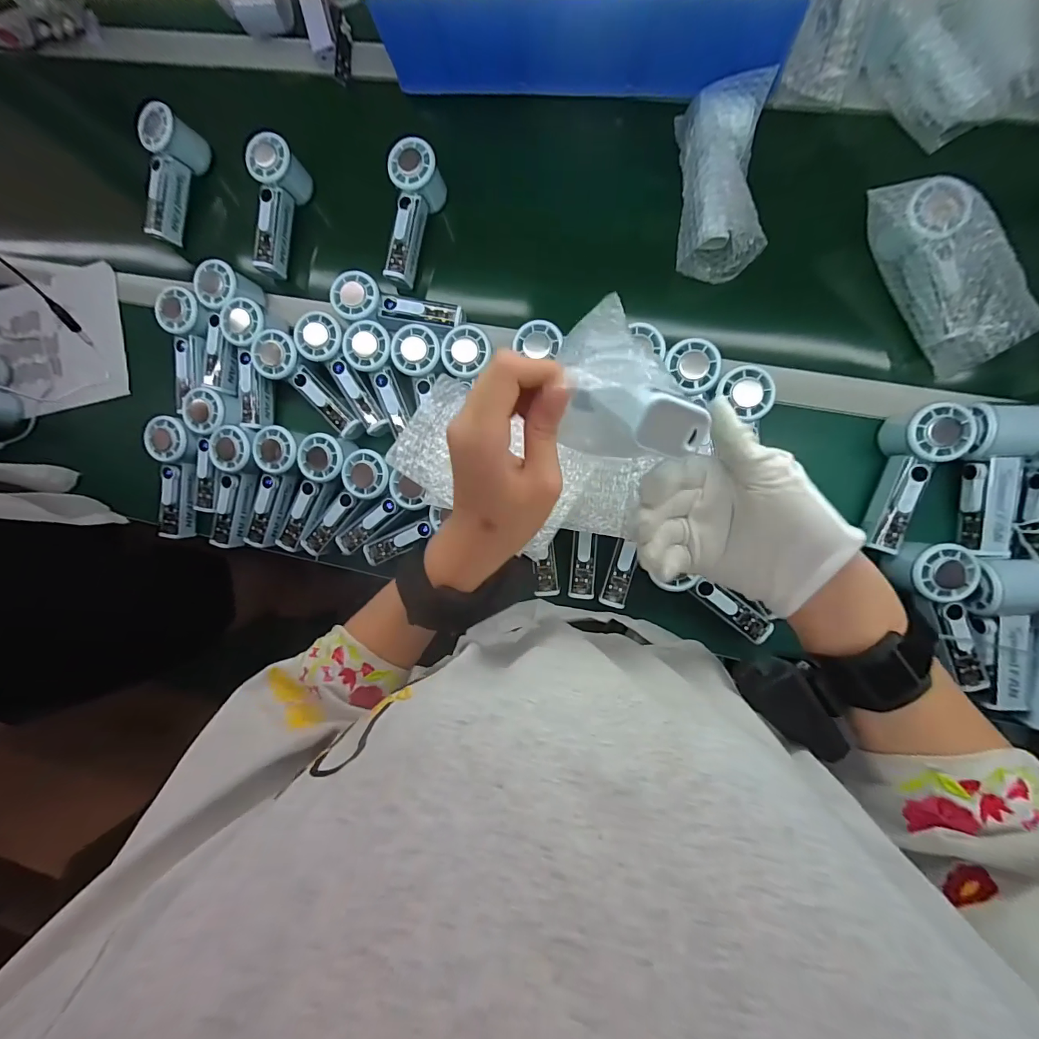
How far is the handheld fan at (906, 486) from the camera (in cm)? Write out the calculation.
Opposite edges: (968, 408), (867, 546)
Real size ~ 18.0 cm
Size in pixels = sqrt((968 - 867)**2 + (546 - 408)**2) = 171 px
Focal length ~ 440 px
Distance from the camera = focal length * real size / size in pixels = 440 * 18.0 / 171 = 46.3 cm
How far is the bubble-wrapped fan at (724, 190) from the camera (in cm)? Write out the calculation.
Opposite edges: (727, 77), (714, 284)
Real size ~ 23.0 cm
Size in pixels = sqrt((727 - 714)**2 + (284 - 77)**2) = 207 px
Distance from the camera = focal length * real size / size in pixels = 440 * 23.0 / 207 = 48.9 cm
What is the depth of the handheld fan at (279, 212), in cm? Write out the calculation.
Opposite edges: (272, 131), (284, 280)
Real size ~ 19.3 cm
Size in pixels = sqrt((284 - 272)**2 + (280 - 131)**2) = 149 px
Distance from the camera = focal length * real size / size in pixels = 440 * 19.3 / 149 = 57.0 cm
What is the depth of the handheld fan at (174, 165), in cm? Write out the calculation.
Opposite edges: (168, 105), (179, 248)
Real size ~ 19.0 cm
Size in pixels = sqrt((179 - 168)**2 + (248 - 105)**2) = 143 px
Distance from the camera = focal length * real size / size in pixels = 440 * 19.0 / 143 = 58.5 cm
